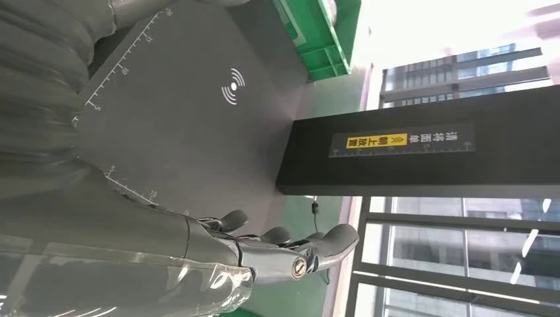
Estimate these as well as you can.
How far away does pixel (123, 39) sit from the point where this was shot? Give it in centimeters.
Looks like 27.4 cm.
